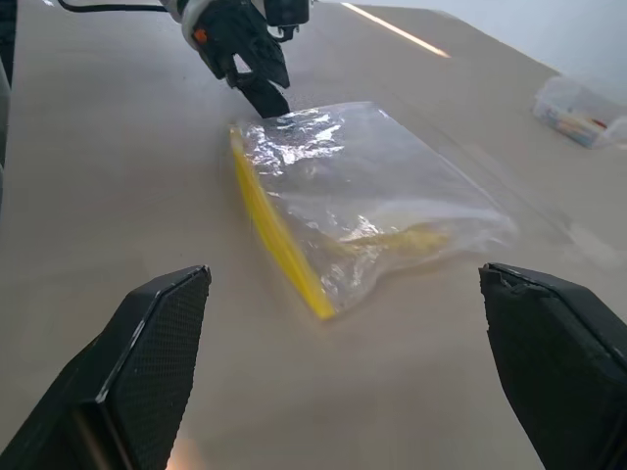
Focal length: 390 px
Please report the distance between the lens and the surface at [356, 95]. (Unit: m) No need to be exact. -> 0.44
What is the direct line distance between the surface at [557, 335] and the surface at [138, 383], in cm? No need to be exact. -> 7
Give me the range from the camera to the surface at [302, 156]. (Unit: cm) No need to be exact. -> 32
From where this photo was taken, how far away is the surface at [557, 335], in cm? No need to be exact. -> 7
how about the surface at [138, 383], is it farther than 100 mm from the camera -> No.
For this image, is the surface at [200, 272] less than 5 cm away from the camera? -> No.
